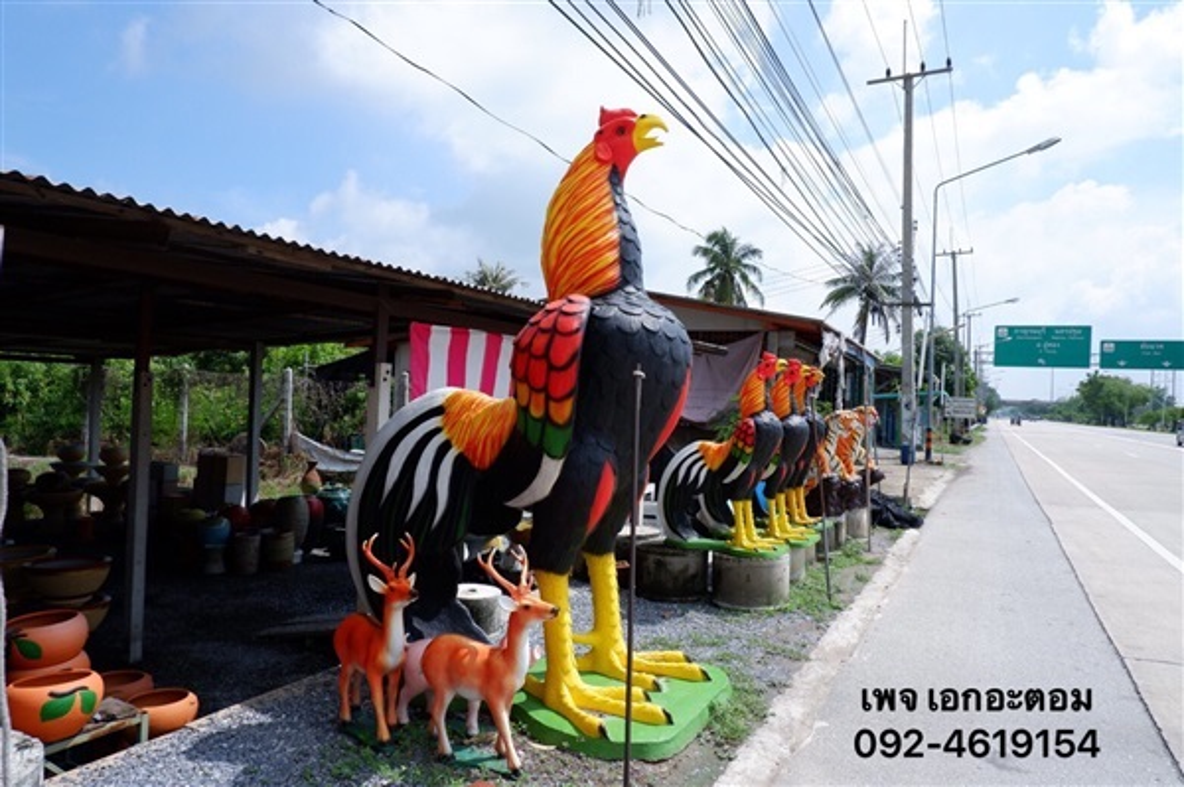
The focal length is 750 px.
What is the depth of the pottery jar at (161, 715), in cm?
381.1
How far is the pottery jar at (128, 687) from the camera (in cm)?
405.5
